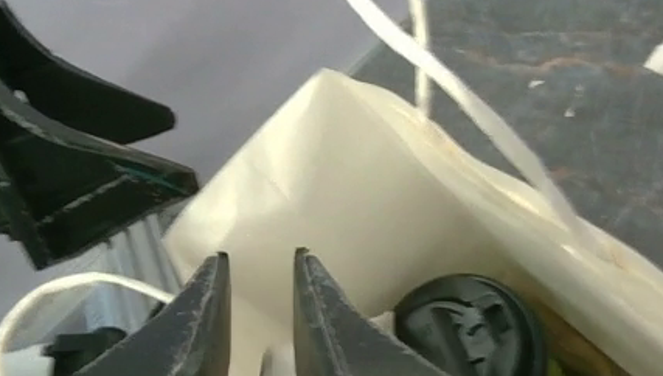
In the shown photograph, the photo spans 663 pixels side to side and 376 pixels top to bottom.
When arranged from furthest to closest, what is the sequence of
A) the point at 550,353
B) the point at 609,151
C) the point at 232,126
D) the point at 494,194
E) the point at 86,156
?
the point at 232,126 > the point at 609,151 > the point at 550,353 > the point at 86,156 > the point at 494,194

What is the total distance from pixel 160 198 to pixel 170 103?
451 mm

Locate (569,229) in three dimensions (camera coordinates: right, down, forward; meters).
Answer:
(0.071, 0.013, 0.211)

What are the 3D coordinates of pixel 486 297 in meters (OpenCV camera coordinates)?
(0.076, 0.054, 0.341)

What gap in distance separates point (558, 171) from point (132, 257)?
1.524 feet

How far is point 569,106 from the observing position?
1.812 ft

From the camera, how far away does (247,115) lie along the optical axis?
802 millimetres

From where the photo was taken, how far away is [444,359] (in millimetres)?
337

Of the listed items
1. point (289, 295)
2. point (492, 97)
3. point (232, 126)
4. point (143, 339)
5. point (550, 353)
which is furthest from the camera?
point (232, 126)

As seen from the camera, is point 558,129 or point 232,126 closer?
point 558,129

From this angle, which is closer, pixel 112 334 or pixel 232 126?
pixel 112 334

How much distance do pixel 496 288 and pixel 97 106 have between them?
0.247 meters

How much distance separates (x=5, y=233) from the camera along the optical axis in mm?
308

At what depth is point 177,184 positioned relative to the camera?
0.323 metres

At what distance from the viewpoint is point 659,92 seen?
1.693 ft

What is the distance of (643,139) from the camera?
1.654 ft

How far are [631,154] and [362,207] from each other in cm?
26.5

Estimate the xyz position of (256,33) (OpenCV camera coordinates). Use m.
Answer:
(-0.085, -0.172, 0.746)

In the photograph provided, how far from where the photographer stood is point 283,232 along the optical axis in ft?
1.045

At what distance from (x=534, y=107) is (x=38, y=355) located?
443 millimetres

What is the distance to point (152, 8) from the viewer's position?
2.245 feet

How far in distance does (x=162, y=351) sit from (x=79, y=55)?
0.656 metres

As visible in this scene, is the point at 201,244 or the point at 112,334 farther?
the point at 112,334
